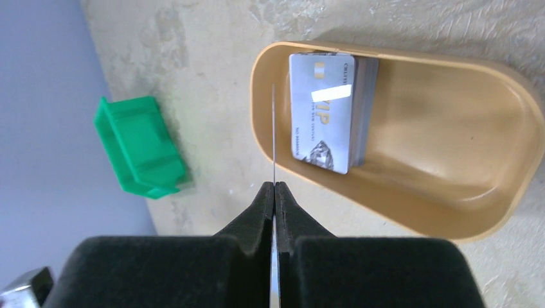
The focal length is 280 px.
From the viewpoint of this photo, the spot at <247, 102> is thirty-one centimetres away.
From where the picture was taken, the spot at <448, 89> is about seventeen centimetres away.
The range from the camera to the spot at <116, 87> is sixty centimetres.
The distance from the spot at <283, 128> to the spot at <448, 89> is fourteen centimetres.
